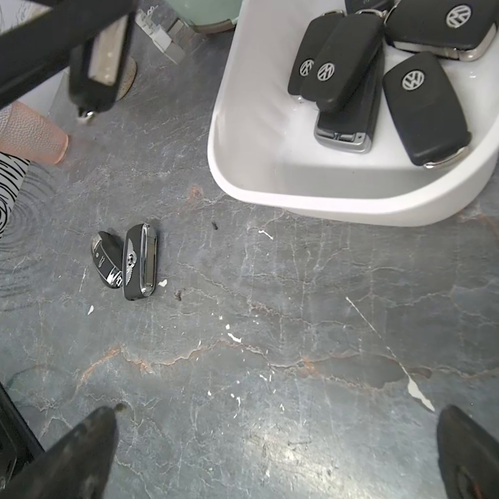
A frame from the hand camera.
- How long is the car key at (425, 110) in reality in centimetres? Format: JSON
- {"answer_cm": 6.6}
- Determine the distance from the white storage box at (272, 167) to the car key at (425, 110). I need it in centimetres. Format: JSON
- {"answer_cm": 10.6}
